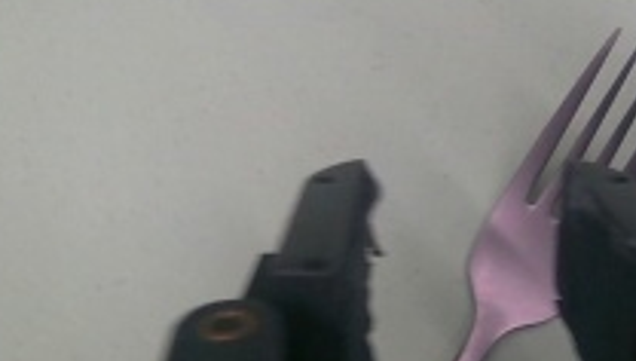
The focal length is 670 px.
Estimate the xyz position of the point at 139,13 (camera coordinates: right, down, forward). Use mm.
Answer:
(-45, -43, 177)

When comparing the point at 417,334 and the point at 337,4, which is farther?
the point at 337,4

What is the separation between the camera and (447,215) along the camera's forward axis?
148 millimetres

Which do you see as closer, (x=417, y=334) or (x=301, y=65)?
(x=417, y=334)

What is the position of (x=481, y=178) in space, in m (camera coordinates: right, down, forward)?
(0.038, 0.000, 0.148)

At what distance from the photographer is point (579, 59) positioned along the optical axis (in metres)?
0.151

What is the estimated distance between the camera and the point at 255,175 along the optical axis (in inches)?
6.27

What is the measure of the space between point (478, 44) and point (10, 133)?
0.383 ft

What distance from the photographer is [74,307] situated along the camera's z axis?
0.521ft

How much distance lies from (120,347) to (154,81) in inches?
2.51

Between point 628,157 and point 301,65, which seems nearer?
point 628,157

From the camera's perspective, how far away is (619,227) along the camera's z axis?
0.079m

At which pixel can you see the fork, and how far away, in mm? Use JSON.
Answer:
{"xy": [524, 252], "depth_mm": 142}

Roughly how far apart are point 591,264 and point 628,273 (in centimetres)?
1.2

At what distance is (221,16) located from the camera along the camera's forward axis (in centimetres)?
17.2

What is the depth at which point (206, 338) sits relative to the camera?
0.070 meters

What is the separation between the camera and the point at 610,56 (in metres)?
0.150

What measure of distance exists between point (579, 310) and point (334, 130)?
0.082m
